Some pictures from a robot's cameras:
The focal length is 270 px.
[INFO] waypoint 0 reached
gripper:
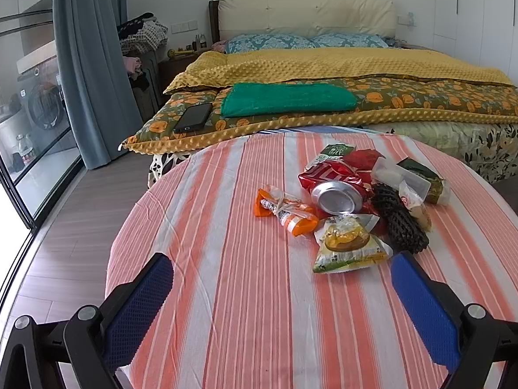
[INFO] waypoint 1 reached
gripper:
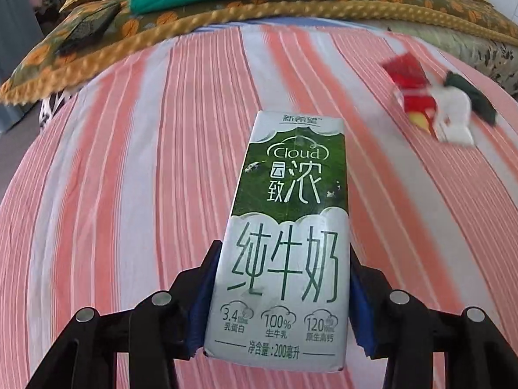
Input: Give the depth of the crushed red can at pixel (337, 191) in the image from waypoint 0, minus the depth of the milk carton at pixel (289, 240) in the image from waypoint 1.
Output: 22.4 centimeters
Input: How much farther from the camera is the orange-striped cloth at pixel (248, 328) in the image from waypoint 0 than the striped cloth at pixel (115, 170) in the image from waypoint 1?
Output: 7.7 centimeters
